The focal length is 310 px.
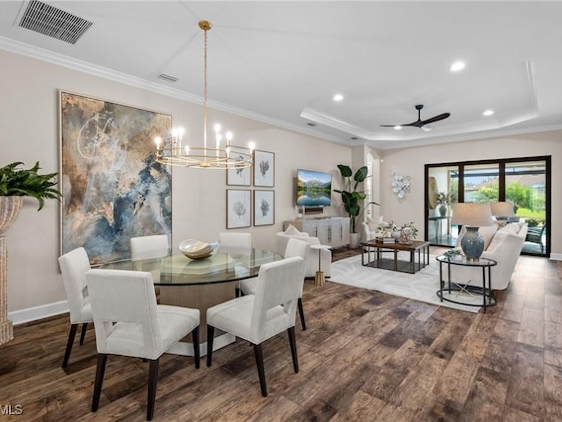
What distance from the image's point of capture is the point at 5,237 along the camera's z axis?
2685mm

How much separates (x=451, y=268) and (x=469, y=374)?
224cm

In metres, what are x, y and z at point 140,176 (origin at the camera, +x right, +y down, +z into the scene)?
(-1.83, -0.45, 3.95)

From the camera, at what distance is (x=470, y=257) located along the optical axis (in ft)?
12.7

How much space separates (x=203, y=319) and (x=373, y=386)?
1430 mm

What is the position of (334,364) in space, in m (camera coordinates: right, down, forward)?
(0.42, 1.22, 2.46)

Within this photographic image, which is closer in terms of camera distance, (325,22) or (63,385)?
(63,385)

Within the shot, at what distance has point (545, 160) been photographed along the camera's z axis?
6.73 meters

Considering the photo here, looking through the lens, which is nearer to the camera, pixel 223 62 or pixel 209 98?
pixel 223 62

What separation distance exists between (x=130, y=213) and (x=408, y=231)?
457cm

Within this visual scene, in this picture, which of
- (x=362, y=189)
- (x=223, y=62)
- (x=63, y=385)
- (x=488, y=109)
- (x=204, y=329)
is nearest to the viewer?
(x=63, y=385)

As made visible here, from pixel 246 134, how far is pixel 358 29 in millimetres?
2859

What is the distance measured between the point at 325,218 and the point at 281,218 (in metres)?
1.15

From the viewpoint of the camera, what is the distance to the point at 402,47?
3271 millimetres

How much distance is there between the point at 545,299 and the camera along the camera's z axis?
4001 millimetres

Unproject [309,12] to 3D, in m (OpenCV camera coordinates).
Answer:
(0.24, -1.68, 2.61)

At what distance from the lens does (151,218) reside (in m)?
4.05

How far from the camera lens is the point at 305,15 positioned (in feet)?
8.70

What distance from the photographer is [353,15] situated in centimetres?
267

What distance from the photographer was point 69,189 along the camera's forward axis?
11.0 feet

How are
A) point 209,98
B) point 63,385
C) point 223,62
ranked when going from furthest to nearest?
point 209,98 → point 223,62 → point 63,385

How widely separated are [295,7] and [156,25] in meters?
1.29

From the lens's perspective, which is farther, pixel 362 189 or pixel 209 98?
pixel 362 189
